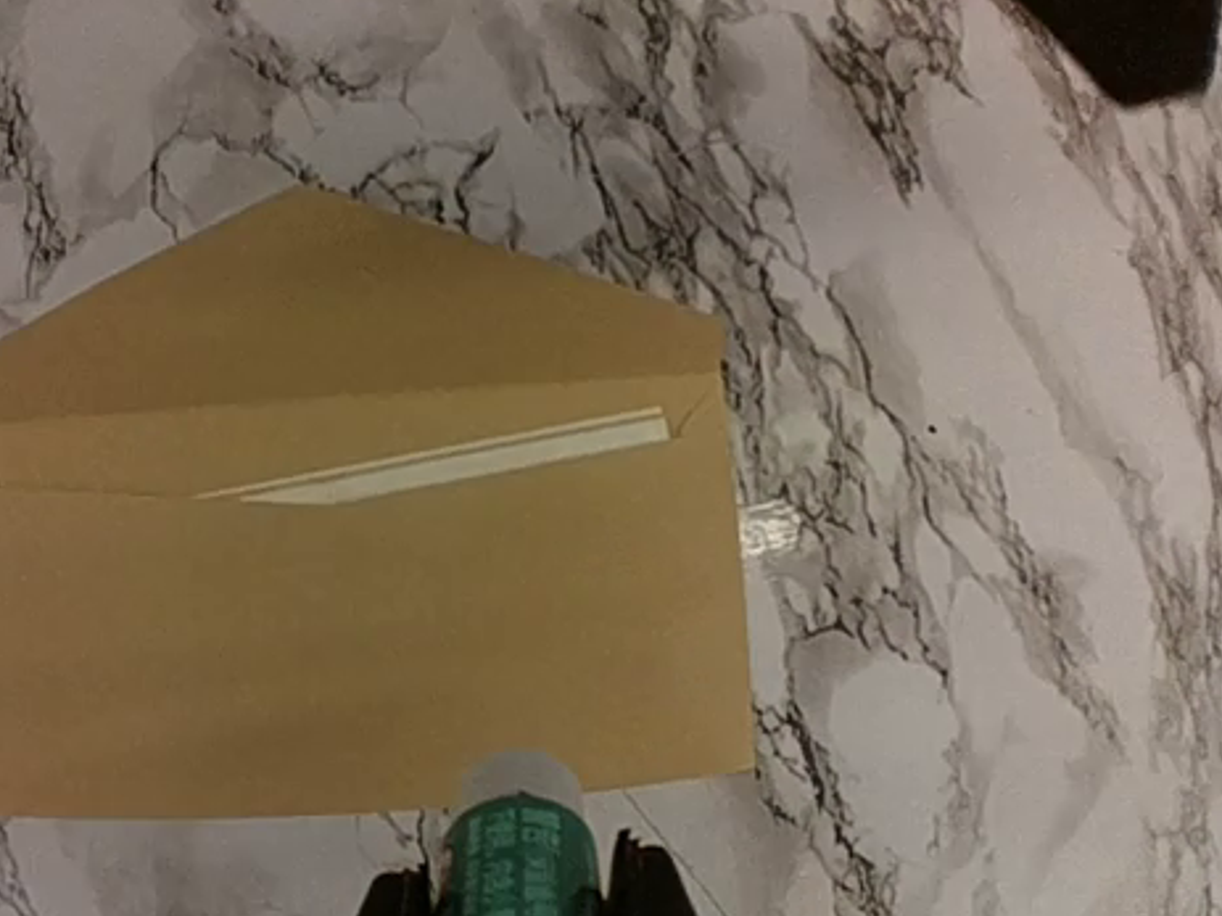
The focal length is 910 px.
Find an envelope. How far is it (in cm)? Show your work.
Location: (341, 508)
Edges: (320, 194), (364, 810)
Apparent size = √((364 − 320)² + (810 − 194)²) = 618 px
Real size ≈ 16.8 cm
Distance from the camera = focal length × real size / apparent size = 910 × 16.8 / 618 = 24.7 cm
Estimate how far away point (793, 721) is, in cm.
23.8
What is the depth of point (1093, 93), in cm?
28.0
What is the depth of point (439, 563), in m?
0.24
